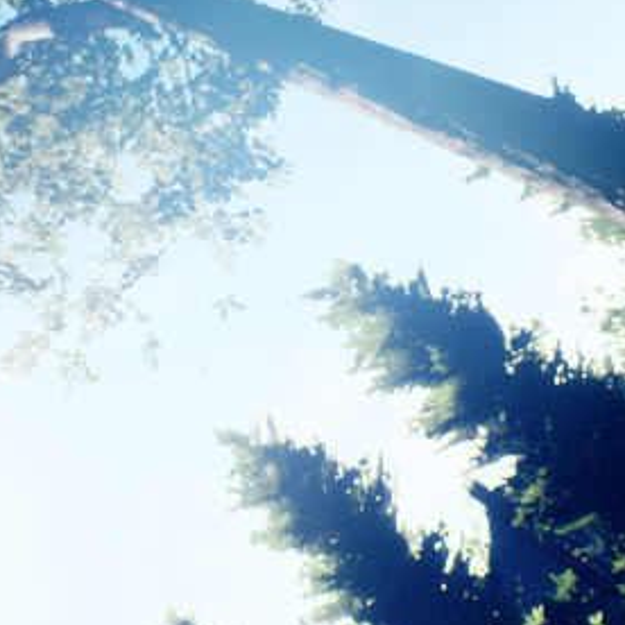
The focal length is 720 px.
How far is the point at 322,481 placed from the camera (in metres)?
19.3

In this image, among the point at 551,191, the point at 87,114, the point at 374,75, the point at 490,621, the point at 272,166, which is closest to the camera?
the point at 551,191

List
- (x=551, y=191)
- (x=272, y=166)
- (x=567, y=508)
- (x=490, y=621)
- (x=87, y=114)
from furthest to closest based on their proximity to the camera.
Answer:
(x=490, y=621), (x=567, y=508), (x=272, y=166), (x=87, y=114), (x=551, y=191)

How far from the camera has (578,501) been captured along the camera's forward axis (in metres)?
15.3

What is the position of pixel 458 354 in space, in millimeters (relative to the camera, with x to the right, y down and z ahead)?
(3208, 833, 17105)

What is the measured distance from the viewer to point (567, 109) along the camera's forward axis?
194 inches

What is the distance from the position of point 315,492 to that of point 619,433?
282 inches

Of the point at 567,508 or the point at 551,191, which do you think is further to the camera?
the point at 567,508

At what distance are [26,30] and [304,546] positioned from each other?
14464mm

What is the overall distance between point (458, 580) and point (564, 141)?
14.1m

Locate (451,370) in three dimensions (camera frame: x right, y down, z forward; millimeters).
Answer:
(3026, 1181, 16978)

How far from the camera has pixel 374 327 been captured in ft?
59.2

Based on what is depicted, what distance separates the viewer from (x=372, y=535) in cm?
1734

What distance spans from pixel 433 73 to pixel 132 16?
3466mm

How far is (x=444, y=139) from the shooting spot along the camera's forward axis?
207 inches

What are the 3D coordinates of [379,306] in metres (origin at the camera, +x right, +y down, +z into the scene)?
(1.52, -0.24, 17.82)

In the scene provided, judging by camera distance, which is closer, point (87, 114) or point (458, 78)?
point (458, 78)

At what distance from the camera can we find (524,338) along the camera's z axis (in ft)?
59.3

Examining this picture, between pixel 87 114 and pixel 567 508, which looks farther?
pixel 567 508

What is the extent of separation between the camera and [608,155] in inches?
184

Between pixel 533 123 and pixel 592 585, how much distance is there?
41054 millimetres

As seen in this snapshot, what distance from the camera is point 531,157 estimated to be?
492 cm

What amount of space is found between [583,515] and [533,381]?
110 inches
